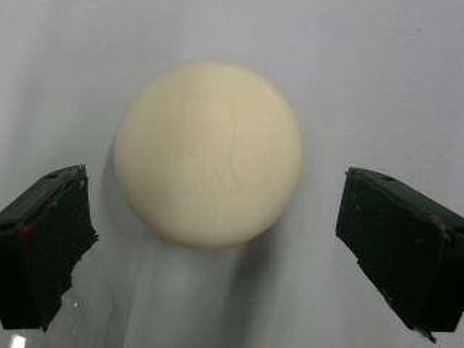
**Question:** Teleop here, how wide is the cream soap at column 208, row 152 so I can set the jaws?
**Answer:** 0.062 meters

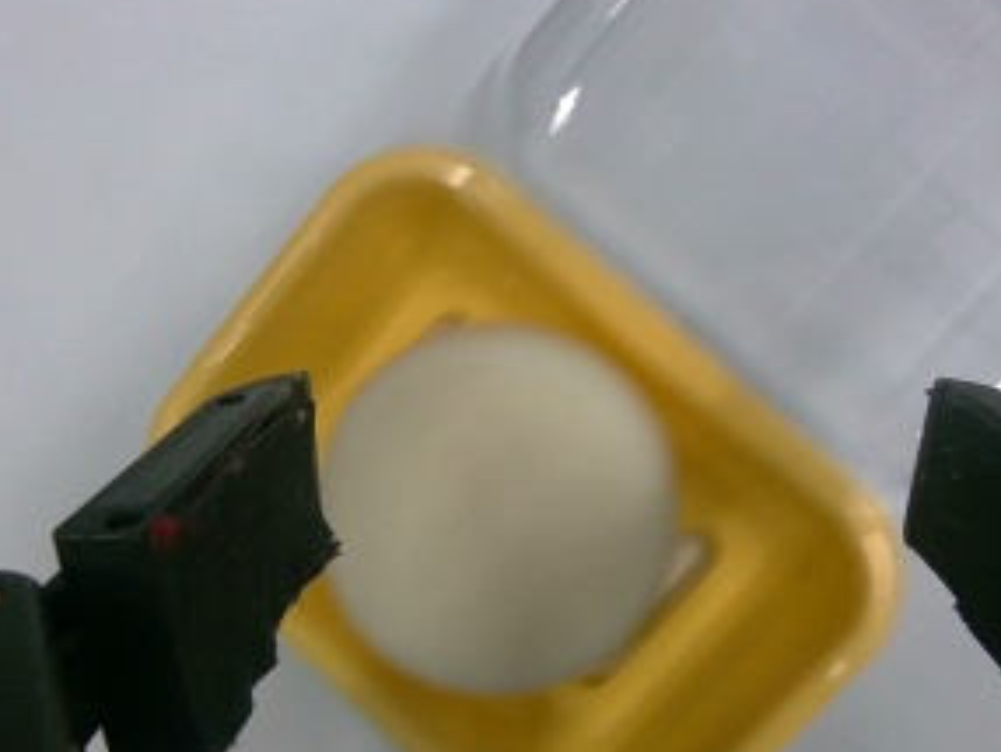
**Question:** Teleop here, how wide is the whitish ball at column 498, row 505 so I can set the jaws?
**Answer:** 0.065 meters

